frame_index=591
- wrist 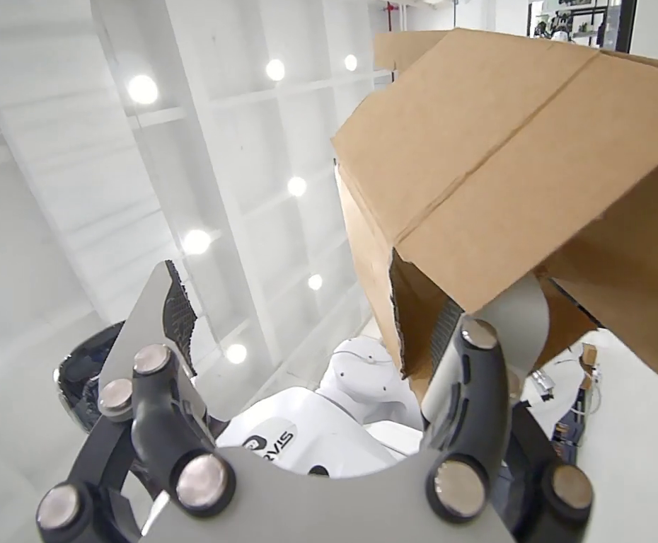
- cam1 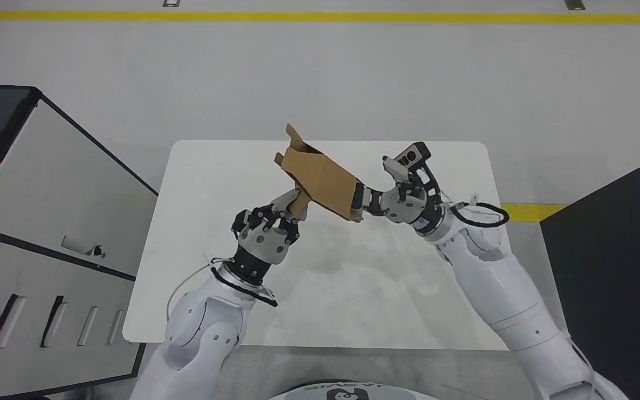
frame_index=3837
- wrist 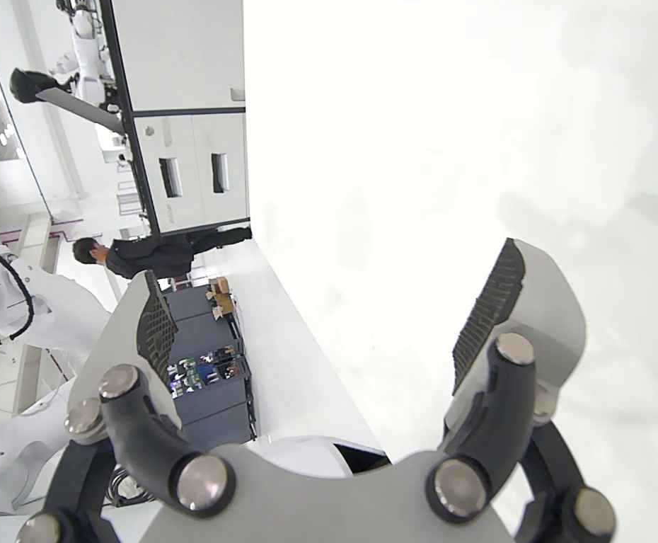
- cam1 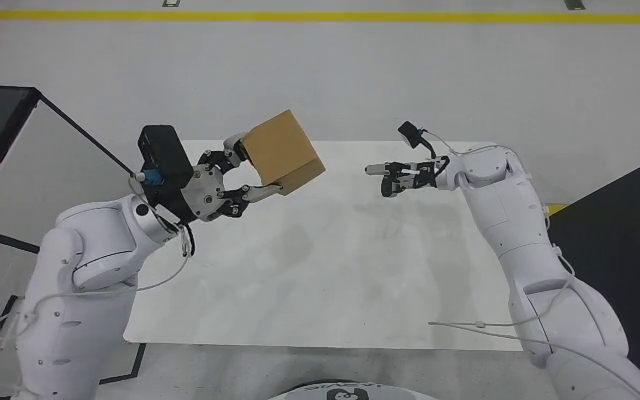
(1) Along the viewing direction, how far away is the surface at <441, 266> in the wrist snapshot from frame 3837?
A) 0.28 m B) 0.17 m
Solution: A
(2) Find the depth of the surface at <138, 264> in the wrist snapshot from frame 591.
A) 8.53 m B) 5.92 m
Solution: B
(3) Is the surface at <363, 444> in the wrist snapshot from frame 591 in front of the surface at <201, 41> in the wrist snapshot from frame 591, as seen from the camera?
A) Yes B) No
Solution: A
